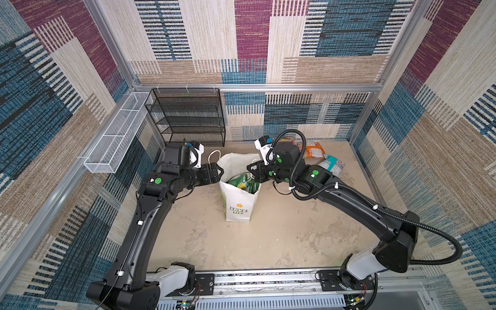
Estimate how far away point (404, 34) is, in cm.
80.9
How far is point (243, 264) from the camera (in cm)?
79.0
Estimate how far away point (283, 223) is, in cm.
89.8
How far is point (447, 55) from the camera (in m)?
0.66
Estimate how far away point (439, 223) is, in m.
0.70
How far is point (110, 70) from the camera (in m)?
0.81
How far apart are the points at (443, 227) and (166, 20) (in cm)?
126.5
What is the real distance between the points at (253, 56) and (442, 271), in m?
1.10
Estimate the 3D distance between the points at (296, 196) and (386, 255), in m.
0.24
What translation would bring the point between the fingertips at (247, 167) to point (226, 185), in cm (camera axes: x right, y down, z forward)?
-7.7, 6.7, 1.5
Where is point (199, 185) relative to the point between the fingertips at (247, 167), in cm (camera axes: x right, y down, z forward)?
-15.2, 5.4, -9.6
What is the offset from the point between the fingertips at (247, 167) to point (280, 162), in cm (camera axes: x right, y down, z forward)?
9.6, -2.0, -16.5
